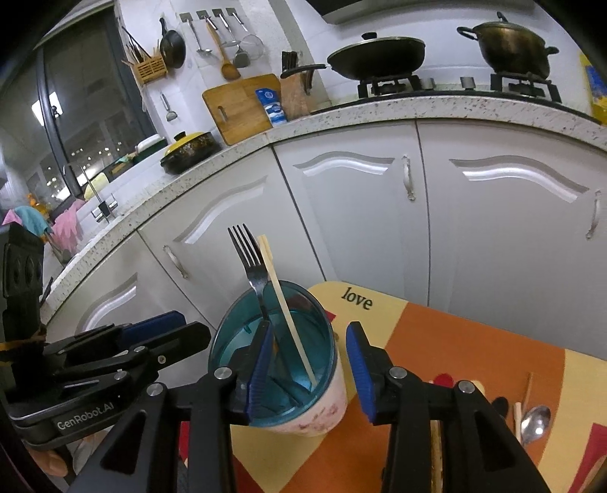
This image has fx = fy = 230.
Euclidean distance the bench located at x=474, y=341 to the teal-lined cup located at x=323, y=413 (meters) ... 0.209
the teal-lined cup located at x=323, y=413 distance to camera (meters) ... 0.167
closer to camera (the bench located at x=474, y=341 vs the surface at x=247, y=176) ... bench located at x=474, y=341
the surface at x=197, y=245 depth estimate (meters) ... 0.576
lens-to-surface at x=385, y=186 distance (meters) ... 0.517
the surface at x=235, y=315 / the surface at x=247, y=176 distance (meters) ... 0.530
